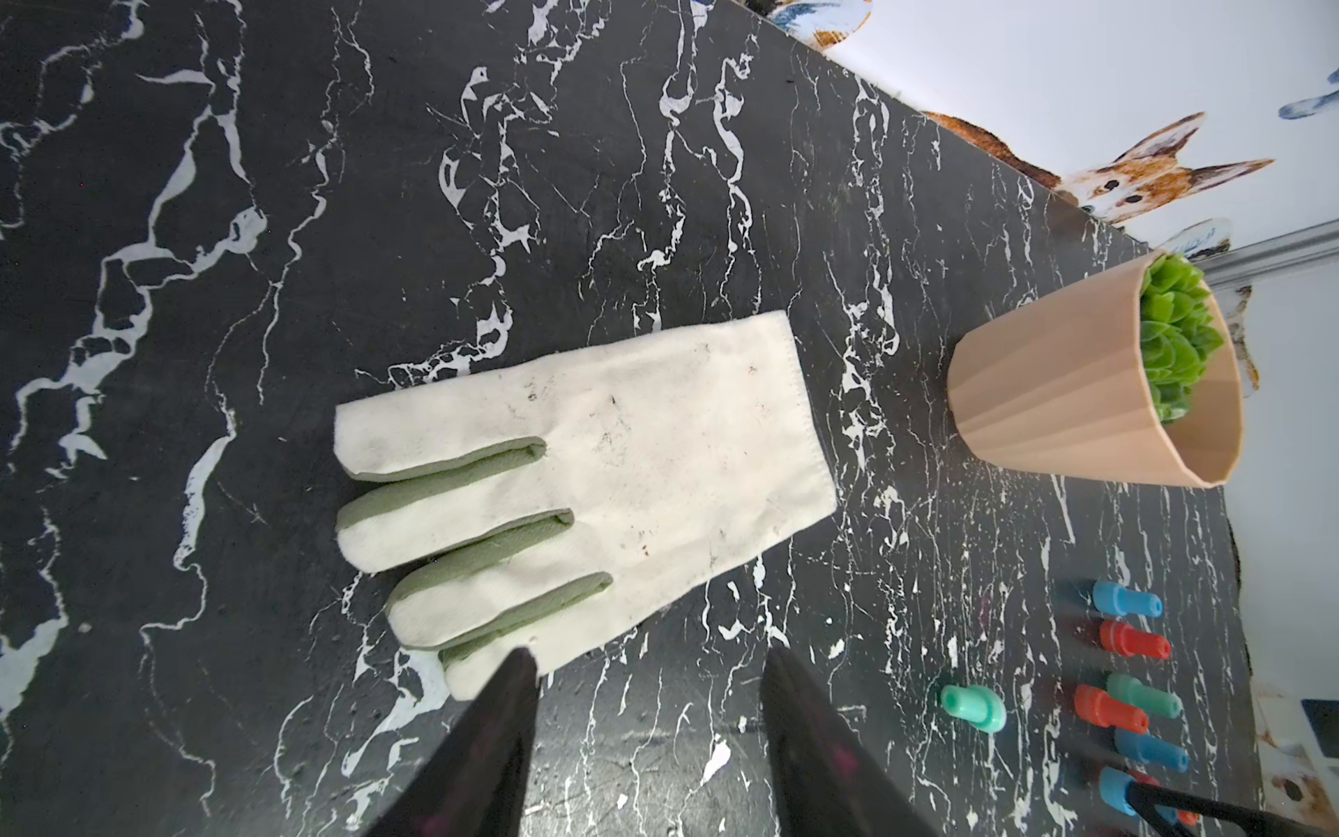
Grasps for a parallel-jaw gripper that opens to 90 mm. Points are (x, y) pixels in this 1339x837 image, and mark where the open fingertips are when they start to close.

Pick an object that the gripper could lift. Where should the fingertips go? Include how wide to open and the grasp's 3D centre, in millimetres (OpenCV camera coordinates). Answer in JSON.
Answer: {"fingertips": [[958, 665], [961, 740]], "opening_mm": 45, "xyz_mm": [214, 192, 327]}

